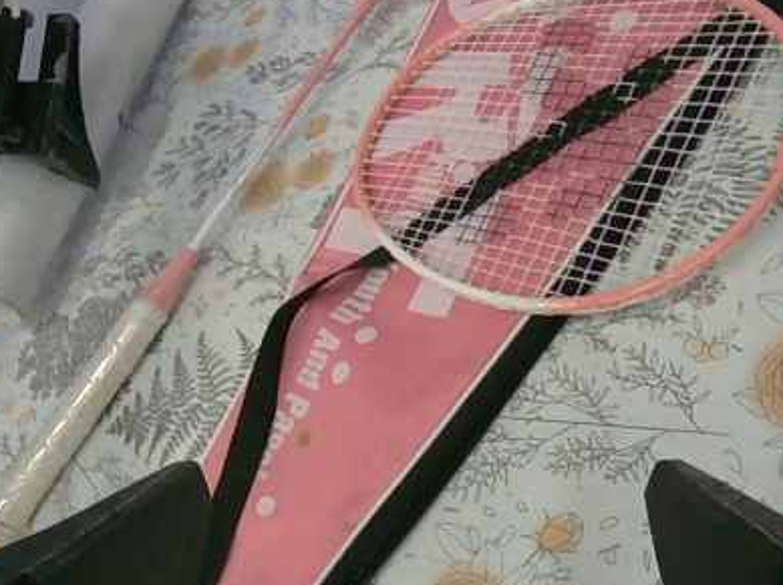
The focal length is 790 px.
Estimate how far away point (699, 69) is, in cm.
38.4
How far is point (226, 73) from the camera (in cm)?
61.9
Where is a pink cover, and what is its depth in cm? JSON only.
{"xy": [357, 393], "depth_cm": 39.5}
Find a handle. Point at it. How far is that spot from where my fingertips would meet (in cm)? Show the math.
Where the fingertips would meet: at (421, 485), depth ≈ 14.9 cm
Handle: at (23, 489), depth ≈ 48.6 cm
Forward = object depth - fingertip depth = 48.6 - 14.9 = 33.7 cm
Right of the fingertips ≈ -25.1 cm
Down from the fingertips ≈ 4.7 cm
Total distance = √(forward² + right² + down²) = √(33.7² + (-25.1)² + 4.7²) = 42.3 cm
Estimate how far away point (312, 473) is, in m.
0.39
